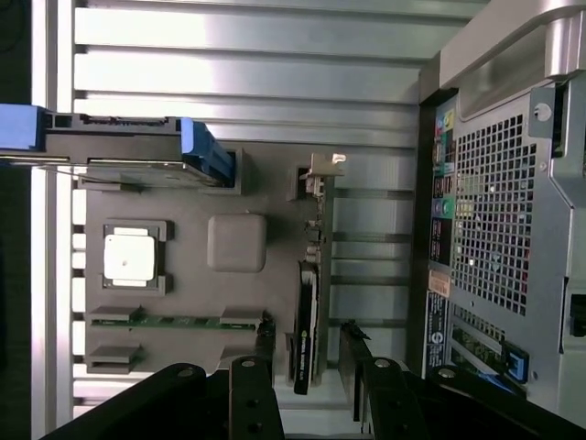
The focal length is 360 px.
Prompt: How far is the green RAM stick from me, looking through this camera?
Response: 30.4 centimetres

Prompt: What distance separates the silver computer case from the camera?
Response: 21.8 centimetres

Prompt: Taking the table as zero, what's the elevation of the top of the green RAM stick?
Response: 2.7 centimetres

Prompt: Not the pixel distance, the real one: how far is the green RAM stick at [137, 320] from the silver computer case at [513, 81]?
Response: 32.7 centimetres

